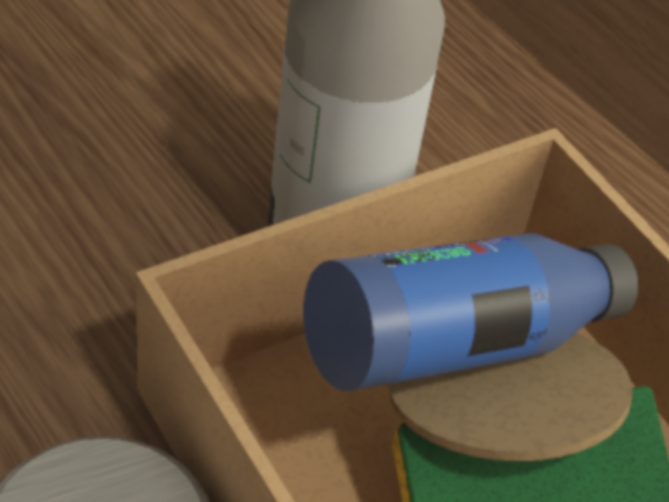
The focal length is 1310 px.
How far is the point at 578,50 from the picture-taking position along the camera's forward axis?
2176 mm

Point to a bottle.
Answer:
(358,48)

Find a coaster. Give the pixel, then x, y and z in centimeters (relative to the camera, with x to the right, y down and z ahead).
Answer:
[520,403], at (6.9, 5.6, 48.4)

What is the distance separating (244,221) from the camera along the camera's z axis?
0.62 metres

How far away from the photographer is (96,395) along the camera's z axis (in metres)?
0.55

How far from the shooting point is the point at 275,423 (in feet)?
1.77
